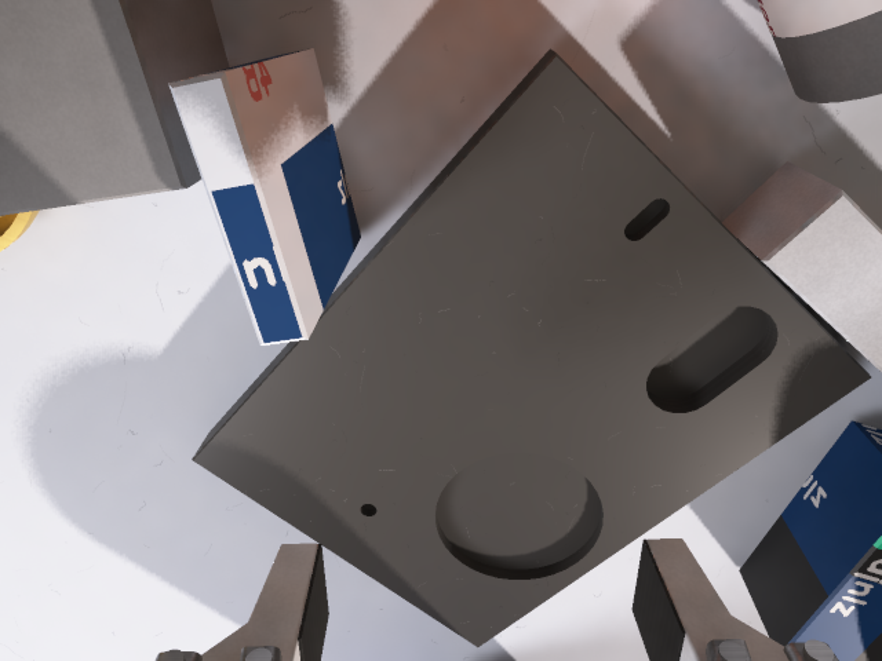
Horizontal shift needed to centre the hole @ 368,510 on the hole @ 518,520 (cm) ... 4.9 cm
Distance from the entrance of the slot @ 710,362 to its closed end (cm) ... 0.8 cm
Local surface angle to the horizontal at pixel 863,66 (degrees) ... 52 degrees
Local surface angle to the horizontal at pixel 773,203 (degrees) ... 90 degrees
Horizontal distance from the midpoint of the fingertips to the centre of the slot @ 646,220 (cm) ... 7.7 cm
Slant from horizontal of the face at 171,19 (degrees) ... 90 degrees
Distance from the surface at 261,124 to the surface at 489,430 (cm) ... 11.3 cm
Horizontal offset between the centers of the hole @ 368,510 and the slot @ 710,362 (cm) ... 11.6 cm
